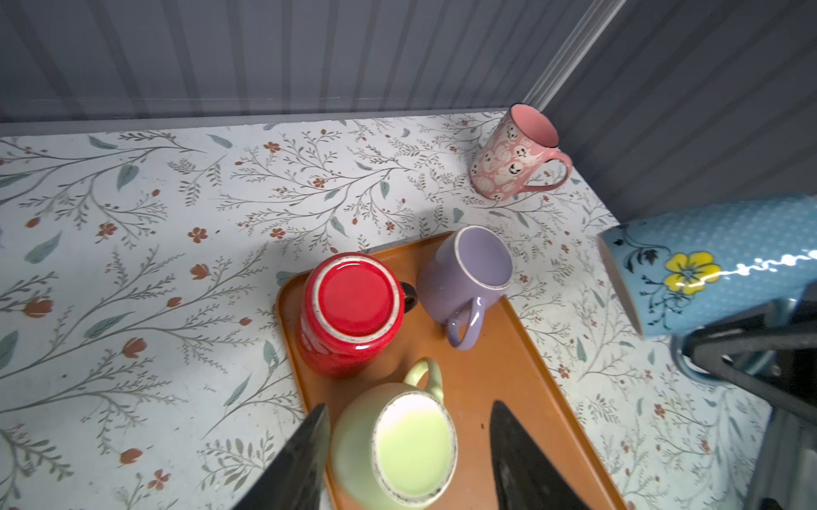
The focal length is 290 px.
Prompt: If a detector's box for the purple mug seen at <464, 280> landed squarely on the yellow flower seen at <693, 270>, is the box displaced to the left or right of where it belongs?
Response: Right

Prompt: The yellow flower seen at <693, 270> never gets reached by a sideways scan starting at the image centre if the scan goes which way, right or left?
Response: Left

